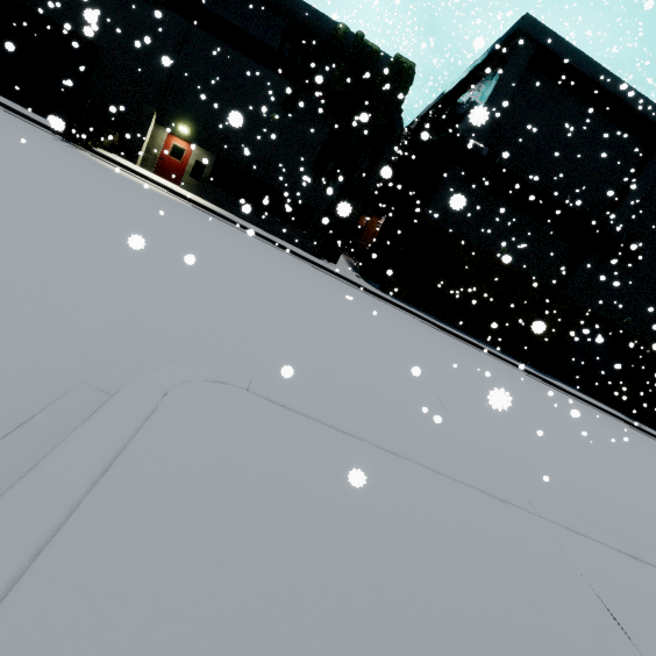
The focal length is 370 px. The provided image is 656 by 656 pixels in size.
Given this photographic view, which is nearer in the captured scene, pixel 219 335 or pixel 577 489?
pixel 219 335

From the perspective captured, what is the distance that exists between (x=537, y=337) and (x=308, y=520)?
81.0ft

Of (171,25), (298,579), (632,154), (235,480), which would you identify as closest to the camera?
(298,579)

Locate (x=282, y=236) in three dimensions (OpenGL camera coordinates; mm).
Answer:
(-2642, 5290, -21400)

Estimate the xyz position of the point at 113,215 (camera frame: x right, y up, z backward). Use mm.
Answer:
(-5531, 2905, -9620)

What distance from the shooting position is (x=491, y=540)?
4.02 metres

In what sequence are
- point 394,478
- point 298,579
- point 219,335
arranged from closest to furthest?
point 298,579, point 394,478, point 219,335

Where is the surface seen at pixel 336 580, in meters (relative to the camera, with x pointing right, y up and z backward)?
(0.06, -1.77, -2.65)

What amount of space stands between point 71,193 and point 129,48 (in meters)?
14.1

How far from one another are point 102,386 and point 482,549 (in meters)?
4.08

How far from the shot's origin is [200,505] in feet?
8.83

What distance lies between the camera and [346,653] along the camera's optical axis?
2.24 metres

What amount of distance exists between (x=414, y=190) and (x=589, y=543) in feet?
89.1

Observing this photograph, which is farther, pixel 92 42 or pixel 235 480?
pixel 92 42

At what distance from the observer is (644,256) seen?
21582 mm

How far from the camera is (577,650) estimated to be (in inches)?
124

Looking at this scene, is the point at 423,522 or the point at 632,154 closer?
the point at 423,522

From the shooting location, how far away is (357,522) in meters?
3.29

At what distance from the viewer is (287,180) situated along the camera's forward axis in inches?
807

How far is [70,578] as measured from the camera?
194 cm

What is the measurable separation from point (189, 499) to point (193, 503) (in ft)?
0.14

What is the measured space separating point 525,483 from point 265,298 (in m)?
6.81

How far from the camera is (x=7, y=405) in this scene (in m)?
2.99
